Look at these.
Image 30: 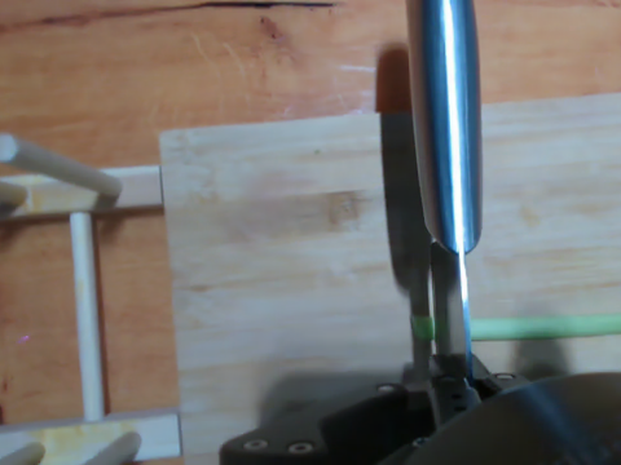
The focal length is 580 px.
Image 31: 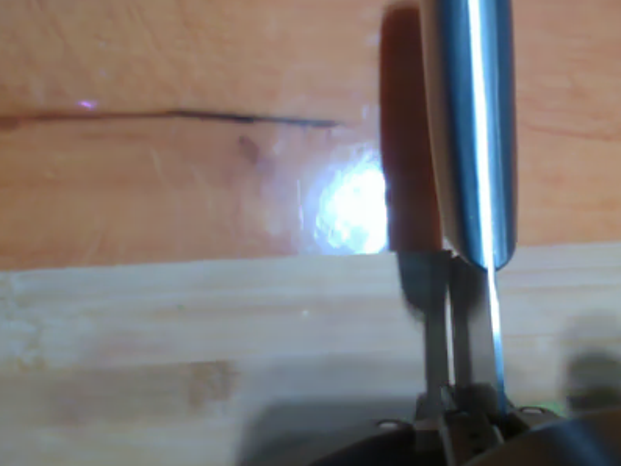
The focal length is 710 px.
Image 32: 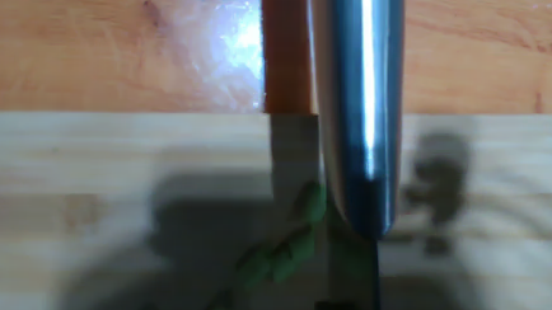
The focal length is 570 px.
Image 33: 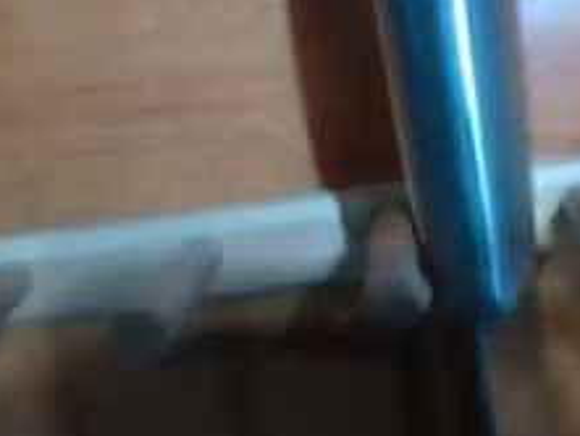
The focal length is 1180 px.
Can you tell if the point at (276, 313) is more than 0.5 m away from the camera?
no
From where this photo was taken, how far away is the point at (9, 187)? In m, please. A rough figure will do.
I'd say 0.28 m.
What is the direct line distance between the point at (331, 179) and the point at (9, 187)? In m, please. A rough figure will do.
The distance is about 0.07 m.
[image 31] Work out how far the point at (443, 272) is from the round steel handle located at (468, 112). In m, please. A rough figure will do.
approx 0.10 m
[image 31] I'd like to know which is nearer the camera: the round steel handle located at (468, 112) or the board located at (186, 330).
the round steel handle
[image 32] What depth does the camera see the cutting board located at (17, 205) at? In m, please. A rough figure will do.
Estimated at 0.25 m.
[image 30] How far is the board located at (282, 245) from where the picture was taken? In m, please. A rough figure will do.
Roughly 0.27 m from the viewpoint.
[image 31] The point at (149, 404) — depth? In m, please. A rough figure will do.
It's about 0.26 m away.
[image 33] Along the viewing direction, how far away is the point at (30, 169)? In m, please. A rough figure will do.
Maybe 0.28 m.
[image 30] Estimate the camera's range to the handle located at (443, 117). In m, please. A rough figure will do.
About 0.17 m from the camera.
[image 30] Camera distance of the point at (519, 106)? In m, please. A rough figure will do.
0.28 m, roughly.
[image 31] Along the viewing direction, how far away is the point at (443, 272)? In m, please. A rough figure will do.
Close to 0.26 m.
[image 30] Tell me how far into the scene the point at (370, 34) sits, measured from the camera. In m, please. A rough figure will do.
I'd say 0.30 m.
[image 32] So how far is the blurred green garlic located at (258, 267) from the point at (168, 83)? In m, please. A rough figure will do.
I'd say 0.10 m.
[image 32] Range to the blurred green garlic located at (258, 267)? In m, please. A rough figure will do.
It's 0.26 m away.
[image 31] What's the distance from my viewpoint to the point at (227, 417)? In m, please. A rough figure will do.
Depth: 0.26 m.
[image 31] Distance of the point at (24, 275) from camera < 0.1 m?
no
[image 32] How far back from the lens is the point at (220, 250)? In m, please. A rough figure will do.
0.26 m.
